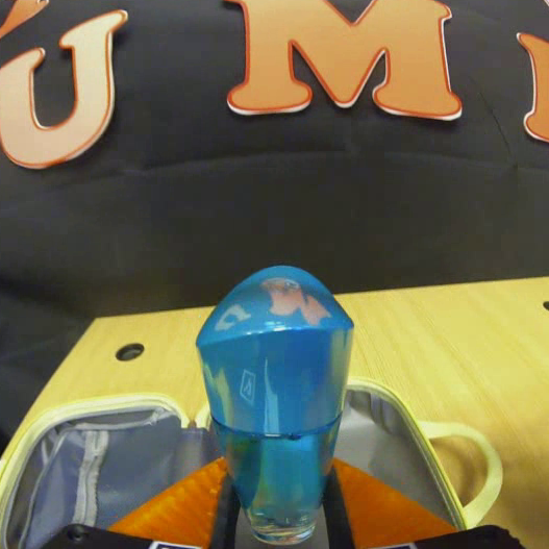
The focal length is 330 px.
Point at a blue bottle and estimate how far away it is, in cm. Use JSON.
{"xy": [277, 331], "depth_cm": 7.7}
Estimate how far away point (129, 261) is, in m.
0.554
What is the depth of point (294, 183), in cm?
48.8
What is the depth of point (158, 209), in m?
0.495
